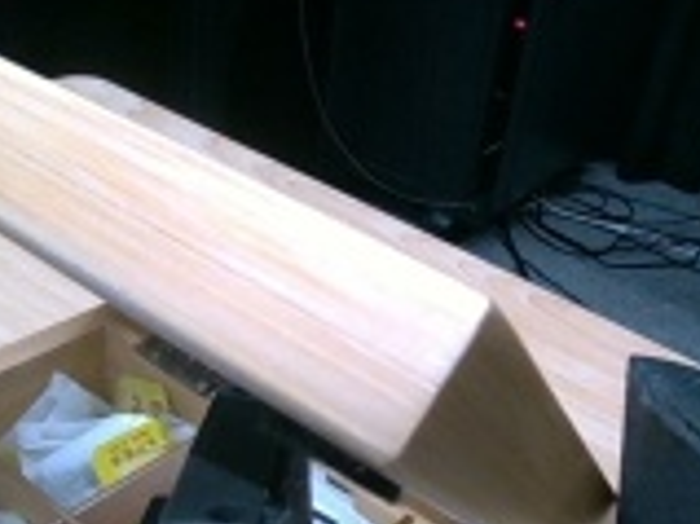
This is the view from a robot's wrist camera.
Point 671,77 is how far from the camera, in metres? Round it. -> It's 2.3 m away.
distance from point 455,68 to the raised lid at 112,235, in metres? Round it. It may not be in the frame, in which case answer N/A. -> Straight line: 1.7 m.
